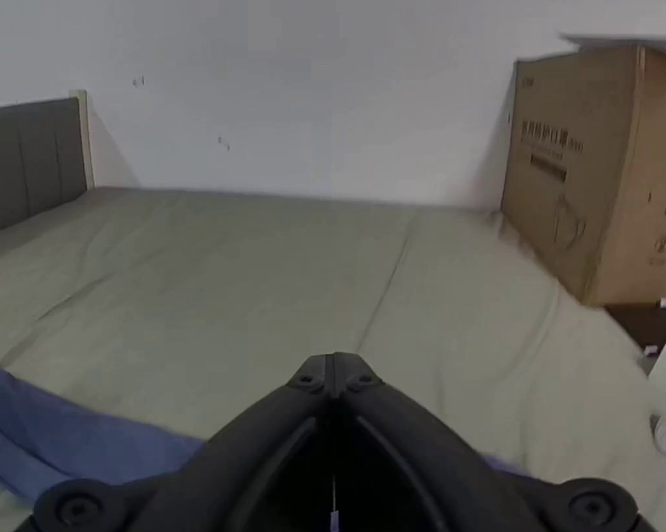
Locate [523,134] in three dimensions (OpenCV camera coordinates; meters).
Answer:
(0.553, -0.362, 0.927)

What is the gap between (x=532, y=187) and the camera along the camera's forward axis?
0.876m

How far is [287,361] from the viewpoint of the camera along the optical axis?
48.5 centimetres

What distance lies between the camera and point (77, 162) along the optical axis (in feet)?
3.647

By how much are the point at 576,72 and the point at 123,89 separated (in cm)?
138.2

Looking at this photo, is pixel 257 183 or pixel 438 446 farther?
pixel 257 183

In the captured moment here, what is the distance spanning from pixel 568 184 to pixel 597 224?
147 mm

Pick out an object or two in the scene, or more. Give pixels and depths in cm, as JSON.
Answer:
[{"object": "big cardboard box", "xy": [633, 170], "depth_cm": 48.6}, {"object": "shirt", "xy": [85, 442], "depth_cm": 31.7}]

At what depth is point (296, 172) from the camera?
1.154m

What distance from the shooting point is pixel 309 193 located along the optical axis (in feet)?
3.876

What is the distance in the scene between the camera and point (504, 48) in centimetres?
91.4

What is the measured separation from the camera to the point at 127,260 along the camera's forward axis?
27.78 inches

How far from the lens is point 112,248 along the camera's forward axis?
750 millimetres

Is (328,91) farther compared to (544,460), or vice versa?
(328,91)

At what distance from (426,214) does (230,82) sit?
29.11 inches

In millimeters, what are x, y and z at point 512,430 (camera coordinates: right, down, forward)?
(204, 197, 377)

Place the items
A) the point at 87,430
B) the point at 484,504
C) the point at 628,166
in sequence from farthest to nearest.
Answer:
the point at 628,166, the point at 87,430, the point at 484,504

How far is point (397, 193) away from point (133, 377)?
94.2cm
